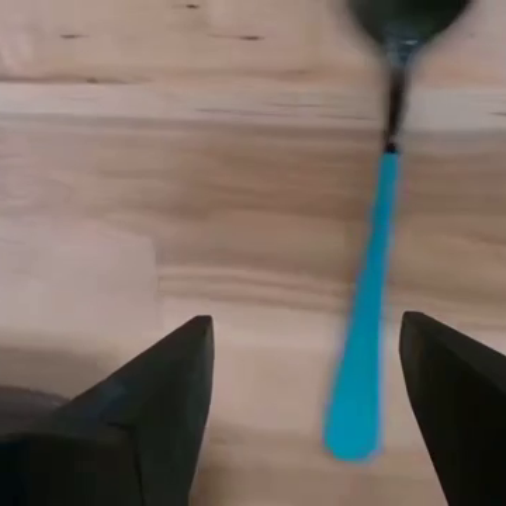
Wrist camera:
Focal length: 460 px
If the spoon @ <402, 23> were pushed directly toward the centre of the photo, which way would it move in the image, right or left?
left
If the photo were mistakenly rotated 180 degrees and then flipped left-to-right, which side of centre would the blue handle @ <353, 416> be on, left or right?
right
